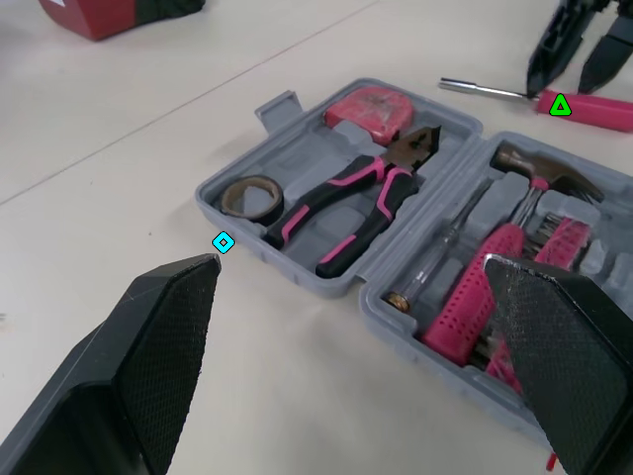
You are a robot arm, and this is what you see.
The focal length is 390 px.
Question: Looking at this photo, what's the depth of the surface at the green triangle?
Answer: around 33.5 centimeters

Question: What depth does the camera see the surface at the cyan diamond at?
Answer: around 24.3 centimeters

